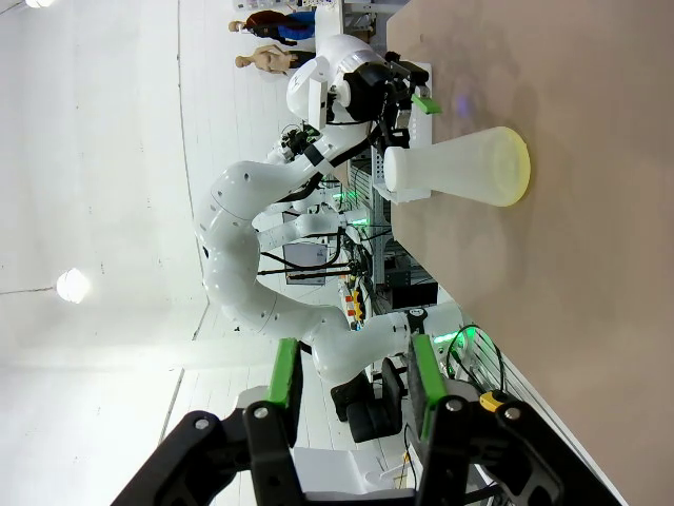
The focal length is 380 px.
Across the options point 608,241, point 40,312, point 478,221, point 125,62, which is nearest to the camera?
point 608,241

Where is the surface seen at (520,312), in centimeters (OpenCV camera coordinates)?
(24.4, 7.2, 47.2)

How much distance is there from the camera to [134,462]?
2.30m

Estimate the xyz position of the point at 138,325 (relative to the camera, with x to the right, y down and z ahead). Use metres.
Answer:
(-2.245, 0.744, 3.857)

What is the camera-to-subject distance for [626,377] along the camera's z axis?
27.9 centimetres

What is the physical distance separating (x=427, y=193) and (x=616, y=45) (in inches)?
20.38

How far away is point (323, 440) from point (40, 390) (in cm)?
280.2

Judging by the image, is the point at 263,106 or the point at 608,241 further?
the point at 263,106

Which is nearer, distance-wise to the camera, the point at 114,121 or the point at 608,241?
the point at 608,241

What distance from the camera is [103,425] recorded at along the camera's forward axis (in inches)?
100.40

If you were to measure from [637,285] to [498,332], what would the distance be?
0.28m

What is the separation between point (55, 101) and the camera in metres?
3.21

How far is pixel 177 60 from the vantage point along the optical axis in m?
3.43

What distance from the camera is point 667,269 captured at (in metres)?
0.23

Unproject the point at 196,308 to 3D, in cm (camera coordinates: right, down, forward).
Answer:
(-165.6, 57.6, 422.9)

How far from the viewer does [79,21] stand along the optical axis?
297.2cm

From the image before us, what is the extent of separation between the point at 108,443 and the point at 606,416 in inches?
127.37

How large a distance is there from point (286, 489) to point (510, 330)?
0.49 metres

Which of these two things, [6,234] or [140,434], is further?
[6,234]

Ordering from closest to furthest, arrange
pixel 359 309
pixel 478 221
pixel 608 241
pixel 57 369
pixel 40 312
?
pixel 608 241
pixel 478 221
pixel 359 309
pixel 57 369
pixel 40 312

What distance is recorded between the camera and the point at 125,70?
3.33 metres

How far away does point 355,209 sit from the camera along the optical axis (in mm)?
2184

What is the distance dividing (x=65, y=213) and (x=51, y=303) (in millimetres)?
1187
